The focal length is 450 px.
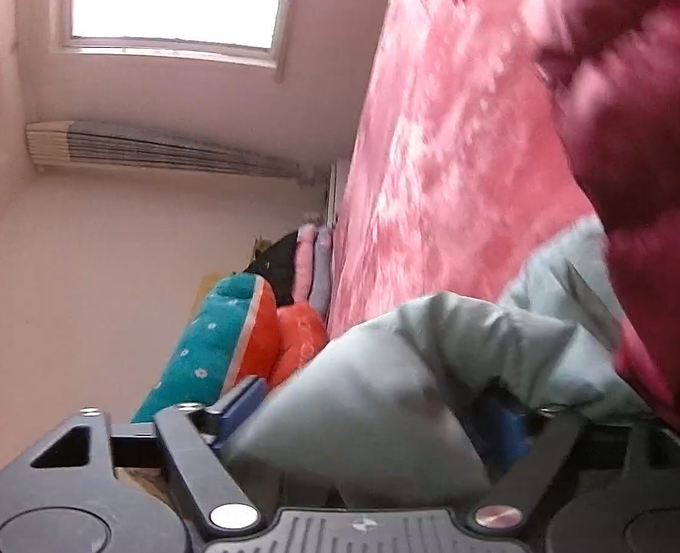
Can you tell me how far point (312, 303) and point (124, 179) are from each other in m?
1.66

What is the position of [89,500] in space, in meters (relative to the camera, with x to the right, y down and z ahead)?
(-0.040, 0.034, 0.056)

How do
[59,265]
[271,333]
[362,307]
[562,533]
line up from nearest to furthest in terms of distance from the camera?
[562,533] < [362,307] < [271,333] < [59,265]

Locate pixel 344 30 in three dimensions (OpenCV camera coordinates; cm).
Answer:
(-0.6, -115.9, 189.3)

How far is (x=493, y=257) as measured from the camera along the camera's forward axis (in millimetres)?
241

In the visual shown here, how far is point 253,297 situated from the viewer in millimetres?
1129

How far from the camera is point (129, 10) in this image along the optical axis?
1.85 meters

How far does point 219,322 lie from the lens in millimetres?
1042

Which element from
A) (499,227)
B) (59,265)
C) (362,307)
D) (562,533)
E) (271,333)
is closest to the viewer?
(562,533)

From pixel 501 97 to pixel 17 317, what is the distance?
2071mm

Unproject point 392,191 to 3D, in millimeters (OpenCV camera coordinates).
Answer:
(63, -104, 542)

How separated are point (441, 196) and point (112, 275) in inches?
74.42

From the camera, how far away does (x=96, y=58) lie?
1.91m

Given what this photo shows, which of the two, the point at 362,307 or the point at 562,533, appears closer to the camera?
the point at 562,533

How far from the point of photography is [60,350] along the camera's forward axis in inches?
61.30

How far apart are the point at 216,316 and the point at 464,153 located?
2.842 ft

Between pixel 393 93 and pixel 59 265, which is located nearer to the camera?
pixel 393 93

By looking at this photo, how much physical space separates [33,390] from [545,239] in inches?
73.08

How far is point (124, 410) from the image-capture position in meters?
1.46

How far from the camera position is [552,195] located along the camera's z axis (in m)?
0.18

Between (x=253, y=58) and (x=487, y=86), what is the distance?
2088 mm

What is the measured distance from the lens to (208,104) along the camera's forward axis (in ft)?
7.10

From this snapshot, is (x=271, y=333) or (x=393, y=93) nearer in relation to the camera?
(x=393, y=93)
